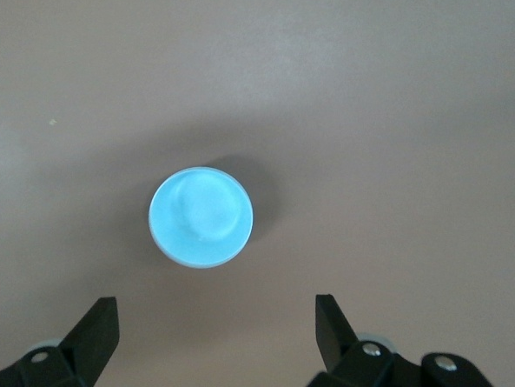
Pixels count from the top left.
Ignoring sideways offset, the light blue bowl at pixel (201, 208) is ahead of the fingertips along the tool axis by 26.8 cm.
With respect to the gripper tips, the lateral displacement of the light blue bowl is 3.6 cm left.
